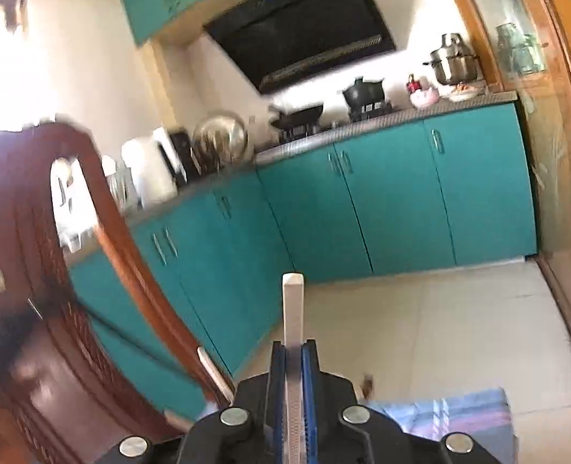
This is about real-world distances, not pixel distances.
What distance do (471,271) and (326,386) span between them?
63.04 inches

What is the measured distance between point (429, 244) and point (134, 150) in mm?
1331

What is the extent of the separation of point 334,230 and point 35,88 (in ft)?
5.45

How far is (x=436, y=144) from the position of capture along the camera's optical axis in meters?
1.26

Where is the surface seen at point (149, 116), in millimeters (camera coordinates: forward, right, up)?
(1759, -790, 690)

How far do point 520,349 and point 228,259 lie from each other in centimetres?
117.2

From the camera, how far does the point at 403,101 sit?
5.359 ft

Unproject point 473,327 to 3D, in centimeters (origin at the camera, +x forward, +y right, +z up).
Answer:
(107.6, 71.0, -34.7)

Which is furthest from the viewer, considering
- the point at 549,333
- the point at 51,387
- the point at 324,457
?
the point at 549,333

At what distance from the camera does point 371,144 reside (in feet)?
4.55

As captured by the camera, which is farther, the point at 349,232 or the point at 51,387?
the point at 349,232

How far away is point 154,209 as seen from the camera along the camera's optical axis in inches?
42.60

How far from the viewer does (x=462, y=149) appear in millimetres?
1220

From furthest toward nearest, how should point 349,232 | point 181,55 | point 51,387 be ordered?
point 181,55 → point 349,232 → point 51,387

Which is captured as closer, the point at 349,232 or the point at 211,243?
the point at 211,243

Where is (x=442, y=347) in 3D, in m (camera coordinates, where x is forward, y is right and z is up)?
(1.048, 0.565, -0.405)

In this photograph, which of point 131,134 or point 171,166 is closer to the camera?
point 171,166

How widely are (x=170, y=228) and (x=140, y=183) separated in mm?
224

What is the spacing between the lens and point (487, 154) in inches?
46.38

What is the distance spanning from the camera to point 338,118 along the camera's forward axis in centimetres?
176.1

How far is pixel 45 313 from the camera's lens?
306 millimetres

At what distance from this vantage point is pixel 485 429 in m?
0.30

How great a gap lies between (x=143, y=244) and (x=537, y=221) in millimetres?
1597
